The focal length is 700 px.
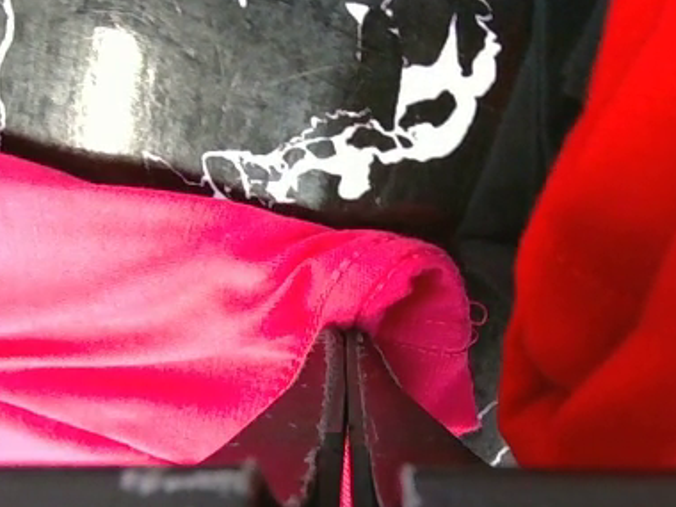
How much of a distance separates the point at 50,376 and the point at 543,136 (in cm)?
11.6

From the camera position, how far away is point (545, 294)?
0.255 ft

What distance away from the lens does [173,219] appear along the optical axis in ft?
0.473

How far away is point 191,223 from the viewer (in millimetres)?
144

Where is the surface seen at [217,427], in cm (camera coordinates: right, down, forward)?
(-2.6, 3.8, 15.1)

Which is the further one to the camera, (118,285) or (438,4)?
(118,285)

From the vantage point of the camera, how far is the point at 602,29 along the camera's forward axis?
107 mm

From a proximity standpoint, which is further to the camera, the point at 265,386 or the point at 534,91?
the point at 265,386

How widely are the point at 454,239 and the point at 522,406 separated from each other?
0.054 meters

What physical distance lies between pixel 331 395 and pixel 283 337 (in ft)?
0.133

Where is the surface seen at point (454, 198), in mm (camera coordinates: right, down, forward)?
(23, -11, 140)

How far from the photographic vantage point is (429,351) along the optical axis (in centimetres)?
14.3

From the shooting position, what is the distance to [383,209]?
0.468 feet

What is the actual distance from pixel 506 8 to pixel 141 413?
0.368 feet

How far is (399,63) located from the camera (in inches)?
5.20

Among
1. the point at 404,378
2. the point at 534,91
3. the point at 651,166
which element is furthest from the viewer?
the point at 404,378

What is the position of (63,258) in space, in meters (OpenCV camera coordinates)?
(-0.058, 0.001, 0.148)

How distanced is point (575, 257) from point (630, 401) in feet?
0.049

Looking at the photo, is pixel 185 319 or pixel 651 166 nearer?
pixel 651 166

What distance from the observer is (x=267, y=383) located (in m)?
0.148

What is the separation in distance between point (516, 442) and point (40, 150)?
11.6cm

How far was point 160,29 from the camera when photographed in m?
0.138

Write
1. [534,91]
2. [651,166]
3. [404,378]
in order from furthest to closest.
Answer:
[404,378] → [534,91] → [651,166]
